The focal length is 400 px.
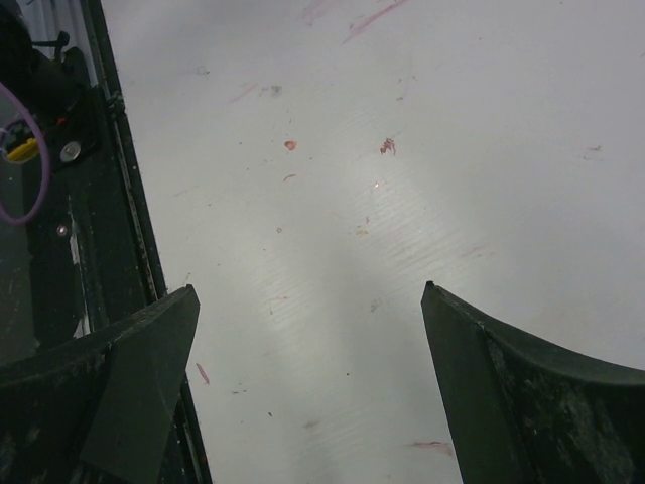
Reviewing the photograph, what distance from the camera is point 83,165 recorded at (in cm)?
45.2

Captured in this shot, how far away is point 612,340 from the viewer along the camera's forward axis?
242 millimetres

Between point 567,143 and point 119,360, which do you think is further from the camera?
point 567,143

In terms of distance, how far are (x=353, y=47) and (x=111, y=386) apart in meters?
0.39

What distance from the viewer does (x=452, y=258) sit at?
28.9cm

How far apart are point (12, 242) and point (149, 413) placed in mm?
453

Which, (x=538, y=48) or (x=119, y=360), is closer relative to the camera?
(x=119, y=360)

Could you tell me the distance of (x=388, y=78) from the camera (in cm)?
36.6

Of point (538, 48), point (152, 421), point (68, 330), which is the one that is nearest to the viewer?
point (152, 421)

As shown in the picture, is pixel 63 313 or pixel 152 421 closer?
pixel 152 421

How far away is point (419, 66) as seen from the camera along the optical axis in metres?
0.36

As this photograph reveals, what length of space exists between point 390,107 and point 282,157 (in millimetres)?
108

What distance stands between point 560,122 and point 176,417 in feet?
1.24

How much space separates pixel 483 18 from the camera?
1.176 ft

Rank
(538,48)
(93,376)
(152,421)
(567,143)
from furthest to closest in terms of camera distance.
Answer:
1. (538,48)
2. (567,143)
3. (152,421)
4. (93,376)

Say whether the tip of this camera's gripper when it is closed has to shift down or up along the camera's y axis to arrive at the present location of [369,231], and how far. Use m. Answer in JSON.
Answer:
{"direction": "up", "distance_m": 0.030}

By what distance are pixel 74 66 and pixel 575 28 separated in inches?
22.73

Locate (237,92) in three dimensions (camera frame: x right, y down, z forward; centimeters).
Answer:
(-9.4, -16.2, 42.0)

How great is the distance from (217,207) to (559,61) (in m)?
0.32

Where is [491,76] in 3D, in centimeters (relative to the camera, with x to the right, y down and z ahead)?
(14.1, -14.3, 33.4)

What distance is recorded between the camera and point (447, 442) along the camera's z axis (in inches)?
9.79

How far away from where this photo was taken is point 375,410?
0.27 meters

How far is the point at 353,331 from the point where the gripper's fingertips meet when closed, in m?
0.15

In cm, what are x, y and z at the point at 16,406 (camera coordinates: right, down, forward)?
(-5.0, 2.6, 6.3)

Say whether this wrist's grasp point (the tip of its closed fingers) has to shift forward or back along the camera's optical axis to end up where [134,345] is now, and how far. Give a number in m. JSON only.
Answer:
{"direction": "back", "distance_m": 0.048}

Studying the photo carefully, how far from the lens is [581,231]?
0.27 m

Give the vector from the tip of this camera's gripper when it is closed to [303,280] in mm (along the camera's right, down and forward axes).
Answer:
(-11, 10, 169)
